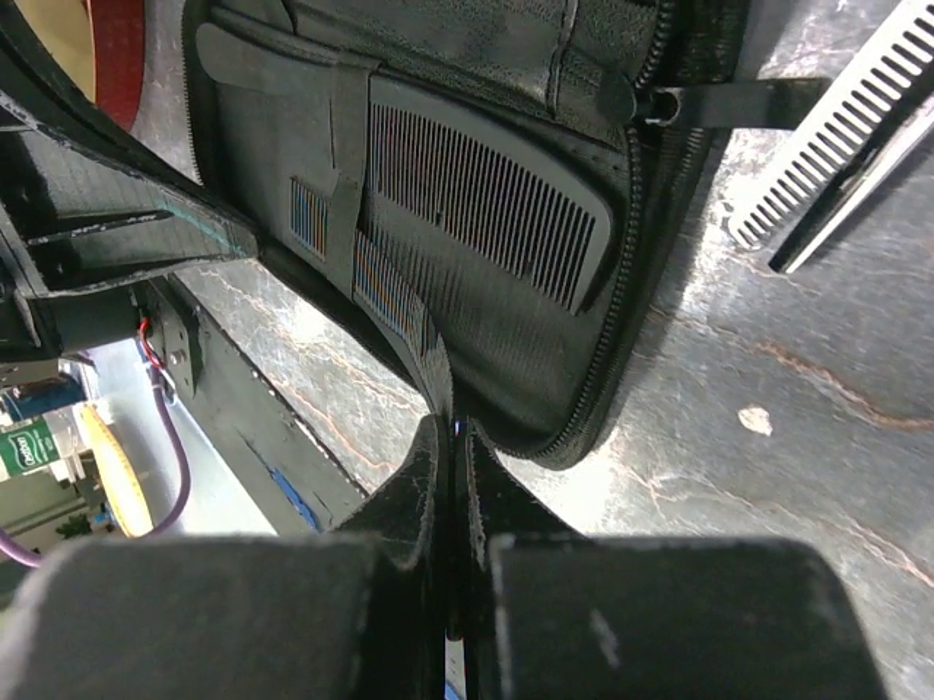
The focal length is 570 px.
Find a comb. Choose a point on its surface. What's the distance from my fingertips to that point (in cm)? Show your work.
Where the fingertips would meet: pixel (456, 431), depth ≈ 14.9 cm
Comb: pixel (896, 54), depth ≈ 8.7 cm
Forward = object depth - fingertip depth = 8.7 - 14.9 = -6.2 cm
Right of the fingertips ≈ 6.9 cm
Down from the fingertips ≈ -6.7 cm
Distance = √(forward² + right² + down²) = √((-6.2)² + 6.9² + (-6.7)²) = 11.4 cm
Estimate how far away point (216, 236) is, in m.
0.234
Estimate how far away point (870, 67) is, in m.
0.090
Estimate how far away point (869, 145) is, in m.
0.093
